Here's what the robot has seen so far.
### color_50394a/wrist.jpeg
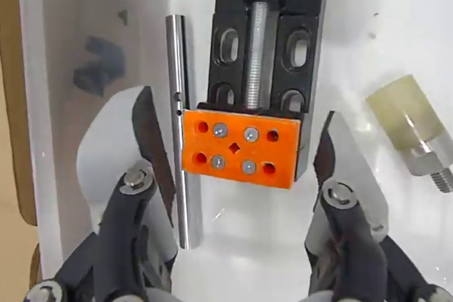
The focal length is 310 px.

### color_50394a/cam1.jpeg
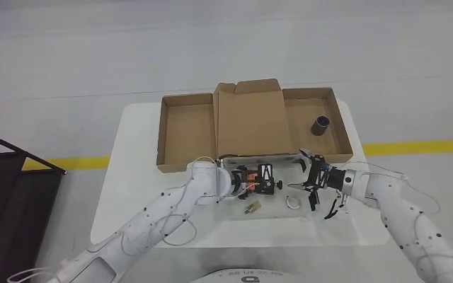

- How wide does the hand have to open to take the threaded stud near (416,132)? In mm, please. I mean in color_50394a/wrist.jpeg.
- 24 millimeters.
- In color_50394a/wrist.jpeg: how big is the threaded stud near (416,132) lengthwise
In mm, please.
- 62 millimeters.
